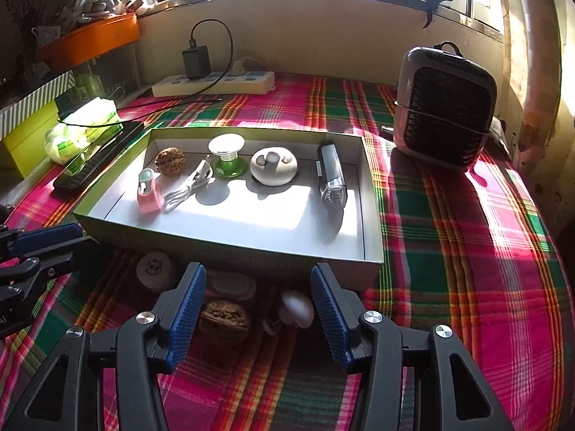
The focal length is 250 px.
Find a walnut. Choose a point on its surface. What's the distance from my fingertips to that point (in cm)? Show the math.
Where the fingertips would meet: pixel (258, 274), depth ≈ 12.9 cm
Walnut: pixel (170, 160), depth ≈ 24.4 cm
Forward = object depth - fingertip depth = 24.4 - 12.9 = 11.5 cm
Right of the fingertips ≈ -8.8 cm
Down from the fingertips ≈ -8.2 cm
Straight-line distance = √(forward² + right² + down²) = √(11.5² + (-8.8)² + (-8.2)²) = 16.6 cm
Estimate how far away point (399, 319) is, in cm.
13.4
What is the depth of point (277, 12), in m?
0.415
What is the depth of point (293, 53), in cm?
47.4
